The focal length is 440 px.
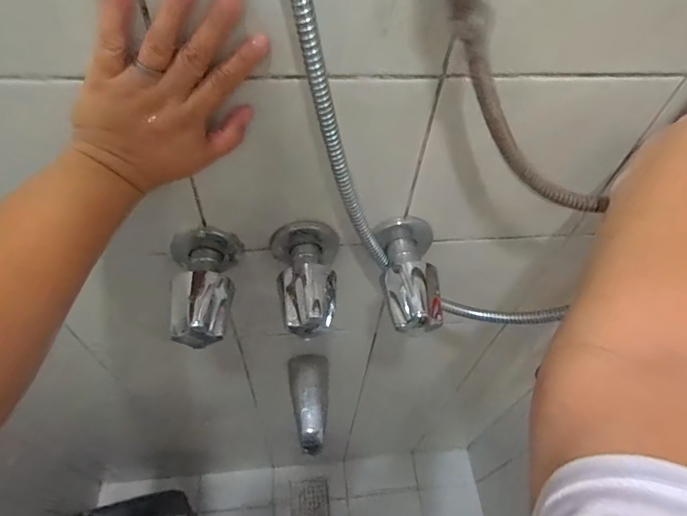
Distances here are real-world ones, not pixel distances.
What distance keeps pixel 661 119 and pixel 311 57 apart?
0.309 metres

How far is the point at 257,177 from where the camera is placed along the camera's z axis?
0.392m

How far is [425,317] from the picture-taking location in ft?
1.333

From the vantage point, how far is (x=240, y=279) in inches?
36.11

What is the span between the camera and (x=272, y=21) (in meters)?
0.270

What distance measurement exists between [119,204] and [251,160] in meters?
0.116

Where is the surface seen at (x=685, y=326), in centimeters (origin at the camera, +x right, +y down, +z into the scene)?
(18.3, 3.6, 23.8)

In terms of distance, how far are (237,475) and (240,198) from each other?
3.434 feet

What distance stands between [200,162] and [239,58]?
8.3 cm

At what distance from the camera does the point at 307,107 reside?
0.330 metres

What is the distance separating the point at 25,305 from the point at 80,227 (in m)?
0.056

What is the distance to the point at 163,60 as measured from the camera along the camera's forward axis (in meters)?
0.270

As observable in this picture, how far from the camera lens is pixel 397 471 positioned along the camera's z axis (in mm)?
1221

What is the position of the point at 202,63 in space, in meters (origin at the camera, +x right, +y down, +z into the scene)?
(-0.092, -0.127, 0.278)

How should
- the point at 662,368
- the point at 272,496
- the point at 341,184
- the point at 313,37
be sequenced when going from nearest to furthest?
the point at 662,368 → the point at 313,37 → the point at 341,184 → the point at 272,496

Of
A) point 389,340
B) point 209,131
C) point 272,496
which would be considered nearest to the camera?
point 209,131

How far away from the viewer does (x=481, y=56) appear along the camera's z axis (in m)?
0.278

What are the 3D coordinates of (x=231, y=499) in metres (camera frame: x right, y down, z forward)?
(-0.299, 0.643, 1.196)

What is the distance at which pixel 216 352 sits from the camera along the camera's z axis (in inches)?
35.50

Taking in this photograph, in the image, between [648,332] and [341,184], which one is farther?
[341,184]

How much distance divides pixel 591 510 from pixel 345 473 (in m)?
1.164

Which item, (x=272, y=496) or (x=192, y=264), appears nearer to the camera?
(x=192, y=264)

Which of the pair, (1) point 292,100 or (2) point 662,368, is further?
(1) point 292,100
